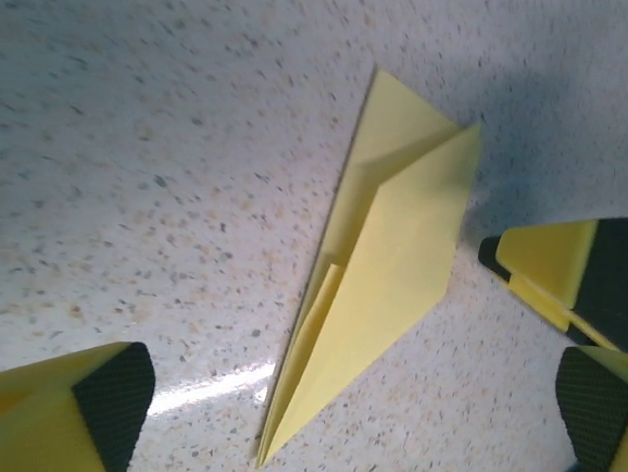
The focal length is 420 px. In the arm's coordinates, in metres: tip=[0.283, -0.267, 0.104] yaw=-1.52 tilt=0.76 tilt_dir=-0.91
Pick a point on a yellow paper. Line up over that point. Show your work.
Yellow paper: at (382, 265)
Going straight down, the gripper lands at: (210, 285)
Error right in the picture ≈ 0.090 m
Error up in the picture ≈ -0.003 m
Picture right, in the arm's axes = (cos(yaw), sin(yaw)) = (cos(-1.52), sin(-1.52)) = (0.051, -0.999)
Picture up, in the arm's axes = (-sin(yaw), cos(yaw)) = (0.999, 0.051)
Move = error right * picture right + error up * picture up = 0.090 * (0.051, -0.999) + (-0.003) * (0.999, 0.051) = (0.002, -0.090) m
Target = tip + move = (0.283, -0.267) + (0.002, -0.090) = (0.285, -0.357) m
Length of the move = sqrt(0.002^2 + (-0.090)^2) = 0.090 m
Lined up before the move (within 0.02 m)? 0.090 >= 0.02, so no
